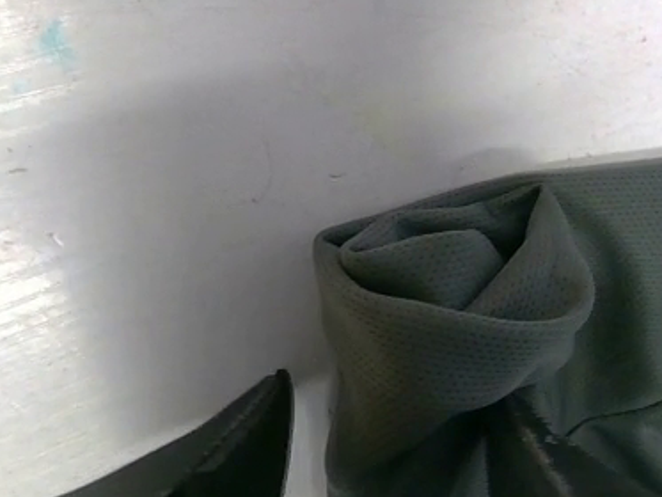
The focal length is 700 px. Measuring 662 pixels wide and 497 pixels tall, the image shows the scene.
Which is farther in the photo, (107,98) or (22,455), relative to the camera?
(22,455)

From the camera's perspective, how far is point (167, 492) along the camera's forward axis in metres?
0.085

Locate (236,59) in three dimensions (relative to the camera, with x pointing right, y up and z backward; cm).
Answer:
(-1.6, 3.3, -12.9)

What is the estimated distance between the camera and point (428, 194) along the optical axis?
0.148m

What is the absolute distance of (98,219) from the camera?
0.134 meters

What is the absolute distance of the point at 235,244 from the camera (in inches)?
5.60

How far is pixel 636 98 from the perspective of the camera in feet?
0.496

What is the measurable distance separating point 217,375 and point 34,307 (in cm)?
3.8

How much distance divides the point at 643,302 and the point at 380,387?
7.4 cm

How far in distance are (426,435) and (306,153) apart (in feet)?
0.201

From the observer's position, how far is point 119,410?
0.150m

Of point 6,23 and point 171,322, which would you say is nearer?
point 6,23

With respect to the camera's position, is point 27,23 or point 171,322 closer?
point 27,23

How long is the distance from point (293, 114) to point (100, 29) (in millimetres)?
35

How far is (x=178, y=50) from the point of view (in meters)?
0.127

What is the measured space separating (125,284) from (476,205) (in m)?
0.073

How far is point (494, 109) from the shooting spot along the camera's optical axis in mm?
144

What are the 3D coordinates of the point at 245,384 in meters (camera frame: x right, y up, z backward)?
(-0.019, -0.030, -0.155)

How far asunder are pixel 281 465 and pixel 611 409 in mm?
92

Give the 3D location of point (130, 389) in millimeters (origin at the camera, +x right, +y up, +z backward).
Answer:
(-42, -30, -149)

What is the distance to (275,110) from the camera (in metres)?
0.134
